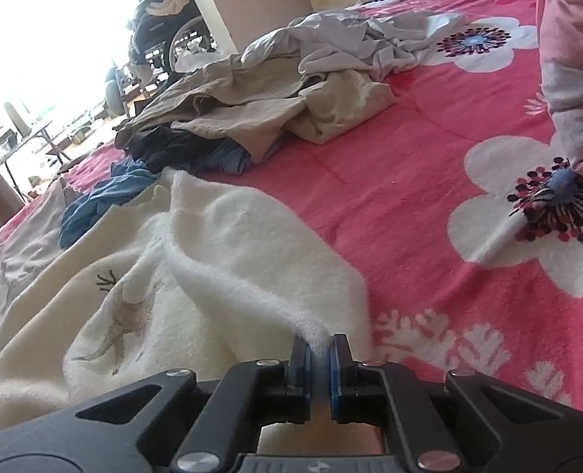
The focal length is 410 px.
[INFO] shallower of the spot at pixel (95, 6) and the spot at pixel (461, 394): The spot at pixel (461, 394).
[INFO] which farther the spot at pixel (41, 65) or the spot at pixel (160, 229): The spot at pixel (41, 65).
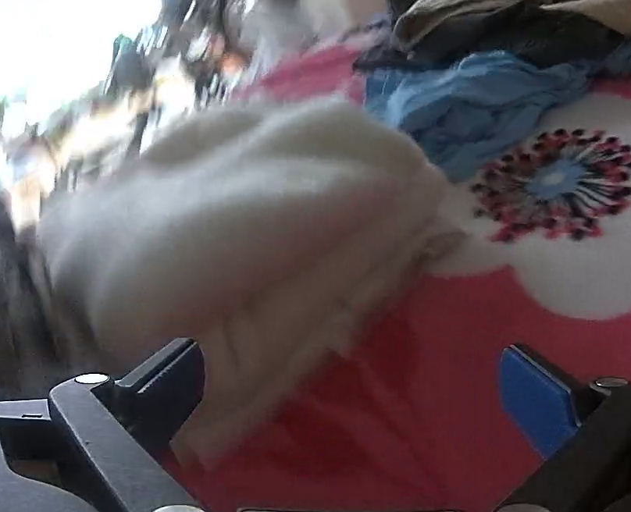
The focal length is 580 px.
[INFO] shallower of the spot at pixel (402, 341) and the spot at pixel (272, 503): The spot at pixel (272, 503).
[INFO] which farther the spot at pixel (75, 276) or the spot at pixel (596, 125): The spot at pixel (596, 125).
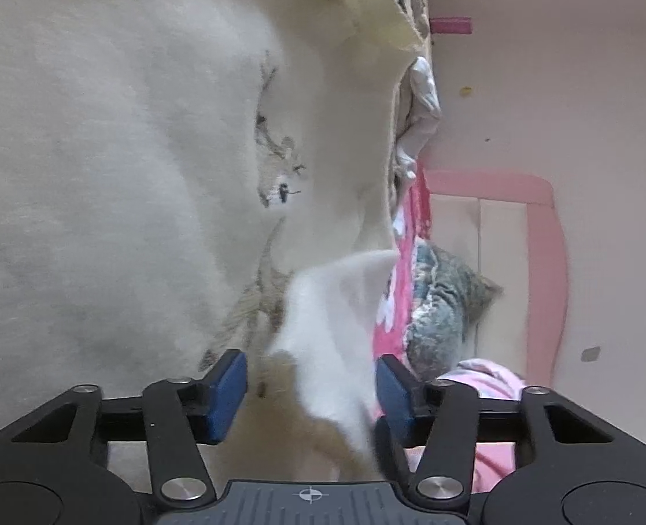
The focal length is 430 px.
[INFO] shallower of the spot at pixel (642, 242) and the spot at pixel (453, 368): The spot at pixel (453, 368).
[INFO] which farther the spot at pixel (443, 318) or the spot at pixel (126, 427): The spot at pixel (443, 318).
